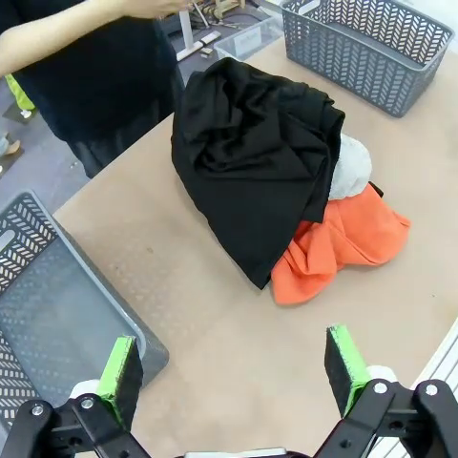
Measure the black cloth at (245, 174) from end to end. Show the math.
Actual span ≈ 23.5 cm
Endpoints: (222, 244), (279, 77)
Span in the image = √((279 - 222)² + (244 - 77)²) = 176 px
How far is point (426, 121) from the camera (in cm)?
55.7
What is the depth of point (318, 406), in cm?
38.9
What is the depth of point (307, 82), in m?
0.620
